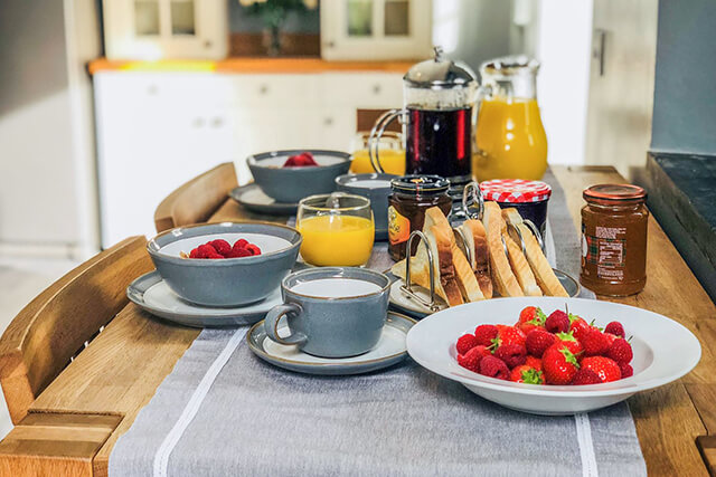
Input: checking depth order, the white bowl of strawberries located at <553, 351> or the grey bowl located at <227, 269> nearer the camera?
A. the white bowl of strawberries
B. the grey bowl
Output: A
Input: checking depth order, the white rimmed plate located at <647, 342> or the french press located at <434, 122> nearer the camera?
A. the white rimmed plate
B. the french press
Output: A
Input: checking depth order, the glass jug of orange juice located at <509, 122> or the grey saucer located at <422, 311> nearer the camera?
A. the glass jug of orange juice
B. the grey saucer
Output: B
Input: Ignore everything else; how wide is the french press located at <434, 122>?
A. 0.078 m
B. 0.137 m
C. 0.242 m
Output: B
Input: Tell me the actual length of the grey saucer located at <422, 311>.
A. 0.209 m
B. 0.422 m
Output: A
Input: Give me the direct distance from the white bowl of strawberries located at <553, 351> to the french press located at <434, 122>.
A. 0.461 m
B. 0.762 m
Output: B
